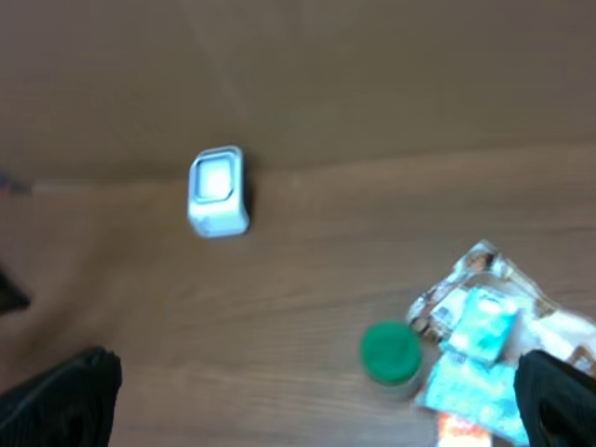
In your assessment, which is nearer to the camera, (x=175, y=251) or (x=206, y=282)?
(x=206, y=282)

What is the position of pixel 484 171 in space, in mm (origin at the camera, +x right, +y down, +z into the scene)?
(300, -83, 625)

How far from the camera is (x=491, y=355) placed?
403mm

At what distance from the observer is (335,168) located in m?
0.728

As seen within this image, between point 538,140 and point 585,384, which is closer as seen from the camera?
point 585,384

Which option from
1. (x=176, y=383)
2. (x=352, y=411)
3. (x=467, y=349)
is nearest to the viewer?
(x=467, y=349)

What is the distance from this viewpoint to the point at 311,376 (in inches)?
20.49

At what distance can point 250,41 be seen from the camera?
0.569 m

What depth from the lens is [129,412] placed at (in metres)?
0.568

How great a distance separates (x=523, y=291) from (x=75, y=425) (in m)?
0.508

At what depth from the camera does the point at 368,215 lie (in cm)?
64.4

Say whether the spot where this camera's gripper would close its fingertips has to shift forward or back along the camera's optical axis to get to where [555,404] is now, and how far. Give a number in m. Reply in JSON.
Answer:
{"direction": "back", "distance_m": 0.017}

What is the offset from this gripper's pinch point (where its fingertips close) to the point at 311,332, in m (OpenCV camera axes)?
(0.012, 0.115, 0.462)

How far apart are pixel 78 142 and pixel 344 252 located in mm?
585

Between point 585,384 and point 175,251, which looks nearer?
point 585,384

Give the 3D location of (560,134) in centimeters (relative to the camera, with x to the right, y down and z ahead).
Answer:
(41.7, -14.1, 60.8)

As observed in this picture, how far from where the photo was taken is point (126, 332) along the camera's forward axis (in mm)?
650

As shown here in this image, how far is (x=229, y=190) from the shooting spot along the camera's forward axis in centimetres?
66.9

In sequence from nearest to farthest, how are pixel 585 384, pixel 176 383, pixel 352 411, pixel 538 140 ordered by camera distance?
pixel 585 384 < pixel 352 411 < pixel 176 383 < pixel 538 140

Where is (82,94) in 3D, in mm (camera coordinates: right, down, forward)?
(-369, -221, 714)

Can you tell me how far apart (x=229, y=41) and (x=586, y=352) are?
0.593m

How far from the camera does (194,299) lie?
64.8cm

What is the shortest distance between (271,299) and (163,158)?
0.394 m

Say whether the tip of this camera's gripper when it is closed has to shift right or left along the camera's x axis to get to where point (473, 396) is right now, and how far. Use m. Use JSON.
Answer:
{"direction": "right", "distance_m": 0.177}

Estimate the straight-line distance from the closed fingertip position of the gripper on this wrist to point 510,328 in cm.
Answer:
39.4

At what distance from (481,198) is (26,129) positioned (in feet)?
2.803

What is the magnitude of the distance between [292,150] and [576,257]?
0.476m
